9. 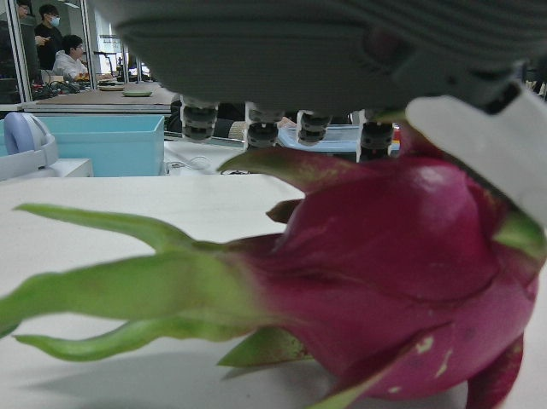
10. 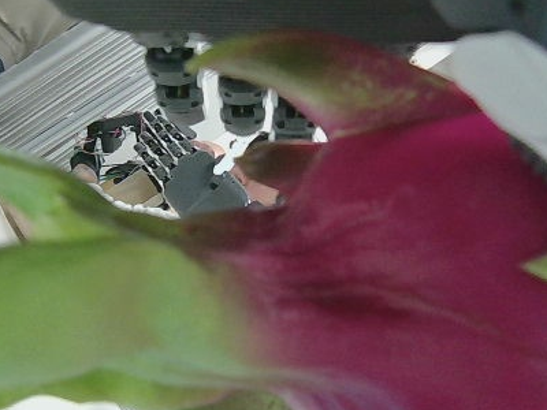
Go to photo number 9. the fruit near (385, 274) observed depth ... 10.2 centimeters
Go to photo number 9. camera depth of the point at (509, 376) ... 13.4 centimeters
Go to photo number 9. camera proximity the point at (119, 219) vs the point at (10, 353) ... the point at (119, 219)
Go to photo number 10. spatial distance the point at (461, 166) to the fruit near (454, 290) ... 1.9 centimeters
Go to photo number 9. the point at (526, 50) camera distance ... 6.7 centimeters
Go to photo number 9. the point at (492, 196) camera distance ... 10.2 centimeters
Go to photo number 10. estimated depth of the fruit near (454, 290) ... 9.5 centimeters
